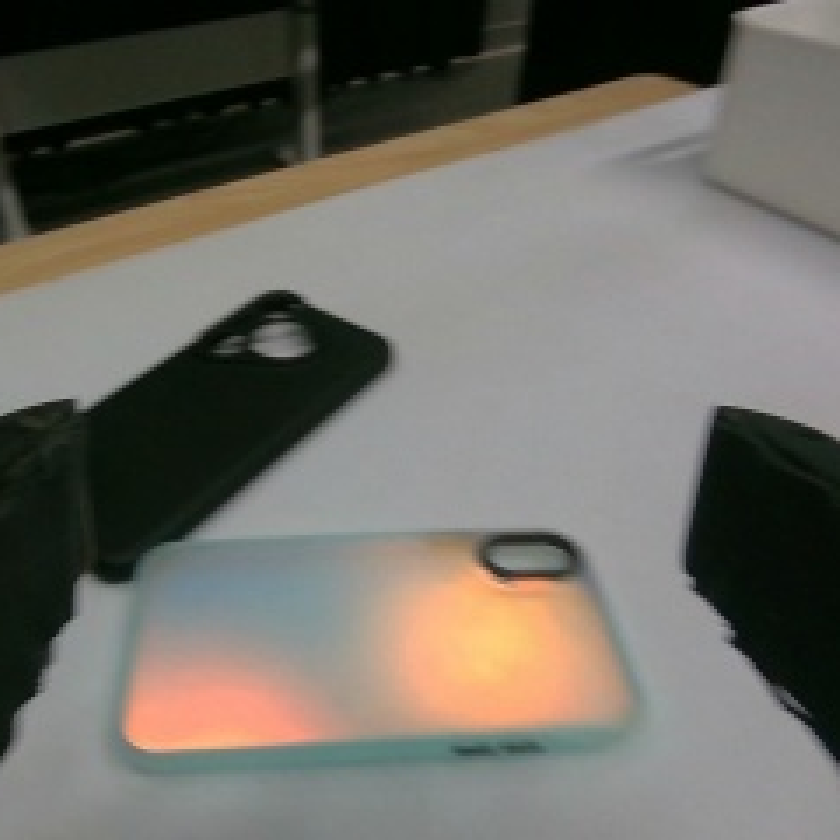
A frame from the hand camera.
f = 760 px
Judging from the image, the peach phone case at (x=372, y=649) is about 14.9 centimetres long.
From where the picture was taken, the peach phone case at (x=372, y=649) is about 23.2 centimetres away.
